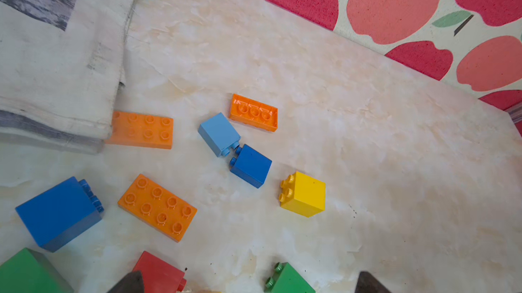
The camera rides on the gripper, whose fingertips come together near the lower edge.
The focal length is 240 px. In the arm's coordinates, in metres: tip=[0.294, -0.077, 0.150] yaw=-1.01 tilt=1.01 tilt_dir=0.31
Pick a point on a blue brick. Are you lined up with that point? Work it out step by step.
Blue brick: at (58, 215)
Spot straight below the gripper: (190, 283)
Gap right in the picture ≈ -0.105 m
Gap up in the picture ≈ 0.041 m
Picture right, in the arm's axes = (cos(yaw), sin(yaw)) = (cos(-1.01), sin(-1.01)) = (0.532, -0.847)
Picture up, in the arm's axes = (-sin(yaw), cos(yaw)) = (0.847, 0.532)
Move = gap right × picture right + gap up × picture up = -0.105 × (0.532, -0.847) + 0.041 × (0.847, 0.532) = (-0.021, 0.111) m
New position = tip + move = (0.294, -0.077) + (-0.021, 0.111) = (0.273, 0.034) m
Length of the move = √((-0.021)² + 0.111²) = 0.113 m
Lined up (within 0.02 m)? 0.113 ≥ 0.02, so no
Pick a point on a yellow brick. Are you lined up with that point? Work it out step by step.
Yellow brick: at (302, 197)
Spot straight below the gripper: (190, 283)
Gap right in the picture ≈ 0.105 m
Gap up in the picture ≈ 0.077 m
Picture right, in the arm's axes = (cos(yaw), sin(yaw)) = (cos(-1.01), sin(-1.01)) = (0.532, -0.847)
Picture up, in the arm's axes = (-sin(yaw), cos(yaw)) = (0.847, 0.532)
Move = gap right × picture right + gap up × picture up = 0.105 × (0.532, -0.847) + 0.077 × (0.847, 0.532) = (0.121, -0.048) m
New position = tip + move = (0.294, -0.077) + (0.121, -0.048) = (0.415, -0.125) m
Length of the move = √(0.121² + (-0.048)²) = 0.130 m
Lined up (within 0.02 m)? 0.130 ≥ 0.02, so no
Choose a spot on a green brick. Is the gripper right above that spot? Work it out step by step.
Green brick: at (24, 292)
Spot straight below the gripper: (190, 283)
Gap right in the picture ≈ -0.109 m
Gap up in the picture ≈ -0.004 m
Picture right, in the arm's axes = (cos(yaw), sin(yaw)) = (cos(-1.01), sin(-1.01)) = (0.532, -0.847)
Picture up, in the arm's axes = (-sin(yaw), cos(yaw)) = (0.847, 0.532)
Move = gap right × picture right + gap up × picture up = -0.109 × (0.532, -0.847) + (-0.004) × (0.847, 0.532) = (-0.061, 0.090) m
New position = tip + move = (0.294, -0.077) + (-0.061, 0.090) = (0.233, 0.013) m
Length of the move = √((-0.061)² + 0.090²) = 0.109 m
Lined up (within 0.02 m)? 0.109 ≥ 0.02, so no
